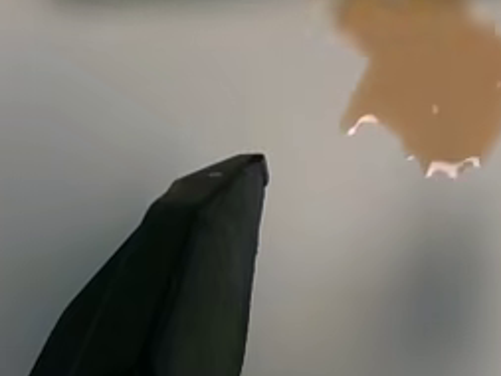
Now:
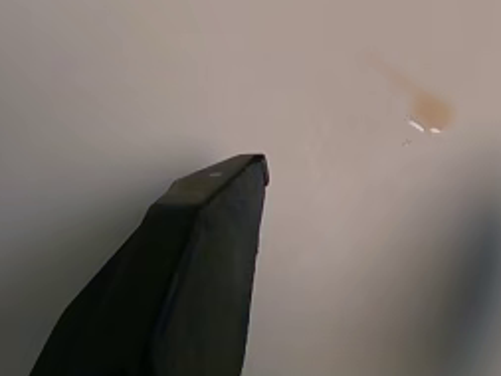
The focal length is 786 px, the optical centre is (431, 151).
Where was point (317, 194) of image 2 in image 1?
[378, 223]
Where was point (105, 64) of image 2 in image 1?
[200, 120]
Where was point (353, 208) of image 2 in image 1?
[409, 235]
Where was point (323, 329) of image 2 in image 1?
[385, 339]
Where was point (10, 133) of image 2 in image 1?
[127, 180]
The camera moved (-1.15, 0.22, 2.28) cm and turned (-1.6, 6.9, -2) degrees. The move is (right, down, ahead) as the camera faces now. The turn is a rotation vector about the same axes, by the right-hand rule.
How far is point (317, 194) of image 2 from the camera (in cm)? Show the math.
Match in image 1: (378, 223)
Lens distortion: small
Corrected for the turn = (378, 223) rotated by (1.6, -6.9, 2) degrees = (280, 198)
Disparity in x = 280 - 317 = -37 px
Pixels from centre = 280 - 431 = -151 px
Depth = (focal length * move right - pixels from centre * move ahead) / disparity = (786 * (-1.15) - (-151) * 2.28) / (-37) = (-903.9 - (-344.28)) / (-37) = -559.62 / (-37) = 15.1 cm
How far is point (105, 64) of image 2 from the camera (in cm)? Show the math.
Match in image 1: (200, 120)
Lens distortion: small
Corrected for the turn = (200, 120) rotated by (1.6, -6.9, 2) degrees = (94, 86)
Disparity in y = 86 - 64 = 22 px
Pixels from centre = 86 - 151 = -65 px
Depth = (focal length * move down - pixels from centre * move ahead) / disparity = (786 * 0.22 - (-65) * 2.28) / 22 = (172.92 - (-148.2)) / 22 = 321.12 / 22 = 14.6 cm
